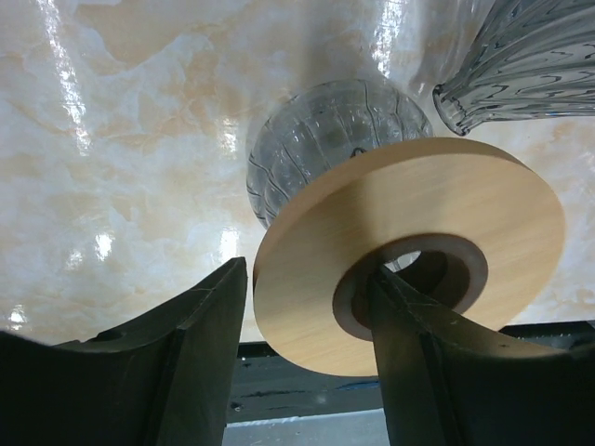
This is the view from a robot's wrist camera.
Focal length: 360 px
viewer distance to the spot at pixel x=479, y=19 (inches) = 7.3
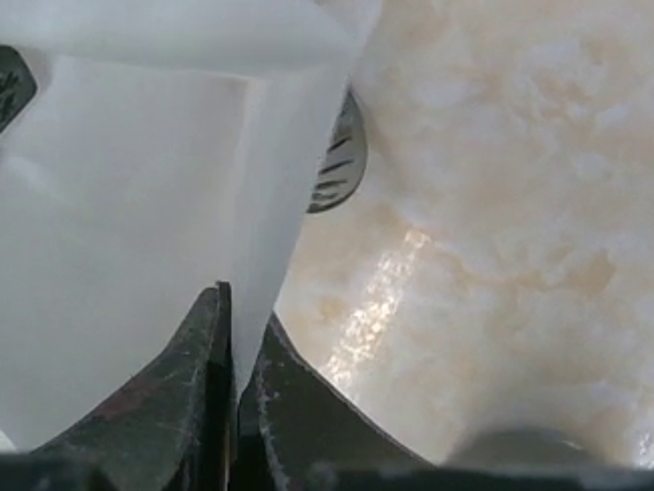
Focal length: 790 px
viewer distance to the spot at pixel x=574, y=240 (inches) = 13.3
